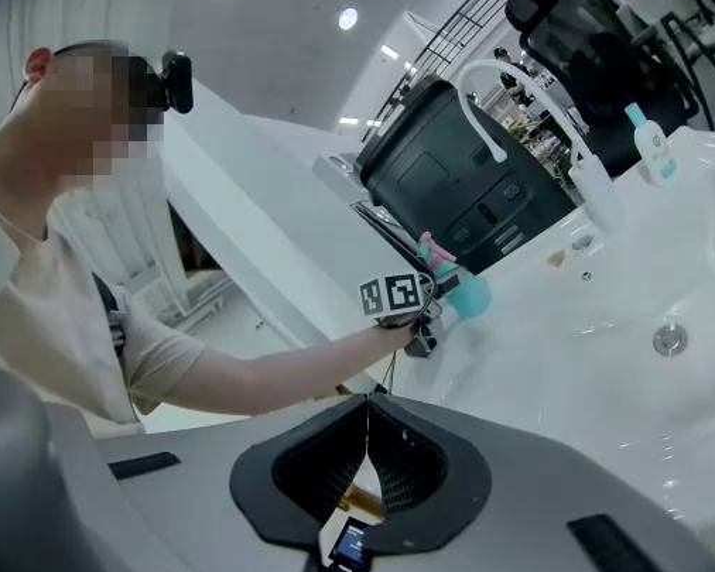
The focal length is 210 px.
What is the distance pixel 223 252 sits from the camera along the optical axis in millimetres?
1284

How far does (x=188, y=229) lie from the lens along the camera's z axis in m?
1.91

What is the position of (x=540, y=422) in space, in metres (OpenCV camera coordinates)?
(0.174, 0.131, 0.142)

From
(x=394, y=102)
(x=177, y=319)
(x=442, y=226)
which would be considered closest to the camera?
(x=442, y=226)

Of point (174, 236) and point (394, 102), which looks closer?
point (174, 236)

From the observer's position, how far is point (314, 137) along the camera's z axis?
2608 mm

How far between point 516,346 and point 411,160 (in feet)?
2.26

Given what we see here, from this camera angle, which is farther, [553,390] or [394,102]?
[394,102]

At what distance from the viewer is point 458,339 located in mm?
360

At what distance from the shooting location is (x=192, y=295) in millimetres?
2721

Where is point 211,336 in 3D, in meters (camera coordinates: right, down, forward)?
(-2.541, 0.864, 3.271)

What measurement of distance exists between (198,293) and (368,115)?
18.351 ft

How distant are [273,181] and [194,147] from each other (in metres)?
0.25

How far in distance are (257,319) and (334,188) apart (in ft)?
9.46

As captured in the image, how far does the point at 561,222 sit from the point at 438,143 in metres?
0.49

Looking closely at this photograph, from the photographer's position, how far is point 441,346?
38.6cm

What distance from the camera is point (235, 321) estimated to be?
3594 mm

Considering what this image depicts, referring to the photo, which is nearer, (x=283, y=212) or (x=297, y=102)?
(x=283, y=212)

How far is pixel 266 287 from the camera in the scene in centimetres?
132.9

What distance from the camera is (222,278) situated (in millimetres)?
3129

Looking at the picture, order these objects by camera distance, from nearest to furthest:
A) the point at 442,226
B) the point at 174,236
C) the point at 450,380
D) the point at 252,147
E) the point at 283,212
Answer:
the point at 450,380
the point at 283,212
the point at 252,147
the point at 442,226
the point at 174,236

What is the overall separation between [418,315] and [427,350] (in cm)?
8.2

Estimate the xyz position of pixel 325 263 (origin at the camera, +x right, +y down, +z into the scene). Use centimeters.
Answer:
(-6.7, -4.8, 44.8)
